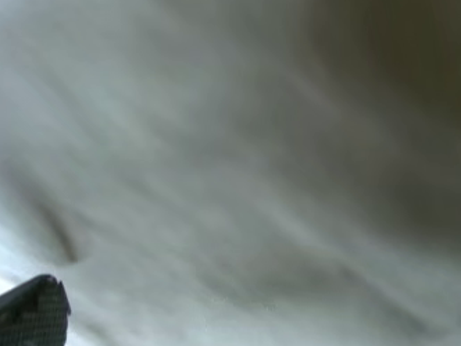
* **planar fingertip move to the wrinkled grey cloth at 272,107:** 0.0 cm to the right, then 4.1 cm up
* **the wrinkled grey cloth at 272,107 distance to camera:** 8.3 cm
